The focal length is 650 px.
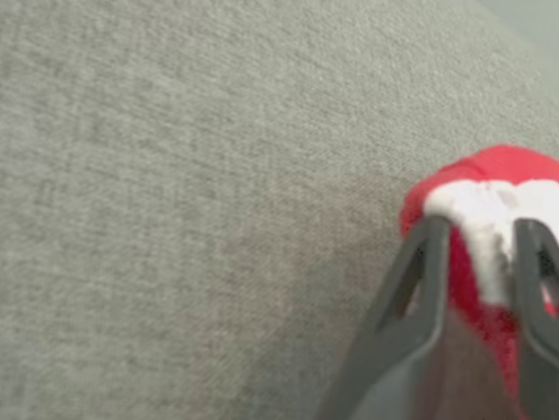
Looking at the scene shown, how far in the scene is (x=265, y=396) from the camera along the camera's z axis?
117 millimetres

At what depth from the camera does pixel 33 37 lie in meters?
0.126

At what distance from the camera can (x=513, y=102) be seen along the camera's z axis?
0.764 feet

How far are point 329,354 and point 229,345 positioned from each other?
2.1cm

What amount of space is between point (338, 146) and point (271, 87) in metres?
0.021

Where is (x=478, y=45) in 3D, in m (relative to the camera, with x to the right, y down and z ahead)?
(0.076, -0.065, 0.240)

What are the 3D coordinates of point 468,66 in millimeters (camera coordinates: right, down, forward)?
(68, -53, 225)

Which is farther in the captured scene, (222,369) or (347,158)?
(347,158)

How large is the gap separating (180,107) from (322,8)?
2.65 inches

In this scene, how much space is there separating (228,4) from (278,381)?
91mm

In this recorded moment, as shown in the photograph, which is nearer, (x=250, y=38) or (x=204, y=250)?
(x=204, y=250)

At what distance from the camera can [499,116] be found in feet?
0.716

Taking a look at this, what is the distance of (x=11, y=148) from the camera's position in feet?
0.376

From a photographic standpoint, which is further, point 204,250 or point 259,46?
point 259,46

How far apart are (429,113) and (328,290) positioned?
79 mm

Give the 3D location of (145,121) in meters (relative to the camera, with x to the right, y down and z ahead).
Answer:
(-0.024, -0.017, 0.130)

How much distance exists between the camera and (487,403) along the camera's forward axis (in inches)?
5.75

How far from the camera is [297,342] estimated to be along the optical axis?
12.6cm

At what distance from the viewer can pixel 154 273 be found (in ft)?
0.386

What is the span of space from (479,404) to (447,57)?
0.125m

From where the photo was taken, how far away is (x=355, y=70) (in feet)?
0.586
